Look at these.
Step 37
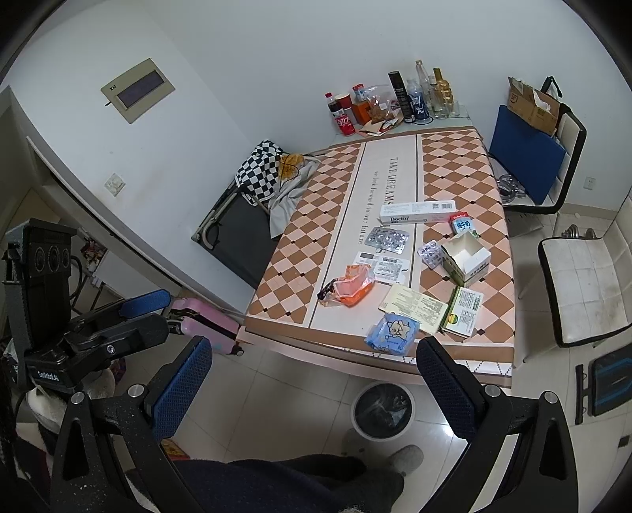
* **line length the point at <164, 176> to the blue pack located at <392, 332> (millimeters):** 1251
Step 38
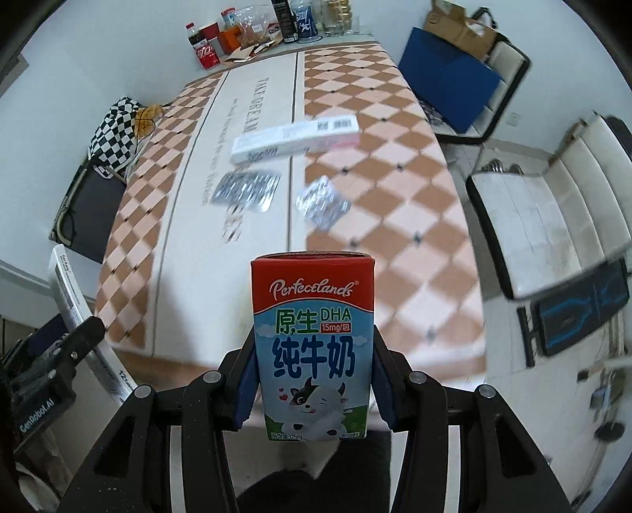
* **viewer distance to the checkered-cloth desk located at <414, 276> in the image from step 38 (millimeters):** 274
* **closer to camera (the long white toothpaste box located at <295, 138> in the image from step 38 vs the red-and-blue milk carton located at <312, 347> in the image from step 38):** red-and-blue milk carton
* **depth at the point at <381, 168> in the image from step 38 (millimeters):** 334
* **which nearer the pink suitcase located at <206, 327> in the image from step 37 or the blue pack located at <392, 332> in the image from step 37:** blue pack
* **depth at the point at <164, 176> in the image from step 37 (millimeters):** 1031
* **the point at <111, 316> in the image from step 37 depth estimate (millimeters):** 171
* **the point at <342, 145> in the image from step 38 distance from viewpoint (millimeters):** 359
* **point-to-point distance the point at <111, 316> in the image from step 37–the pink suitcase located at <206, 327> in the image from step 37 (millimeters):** 1263
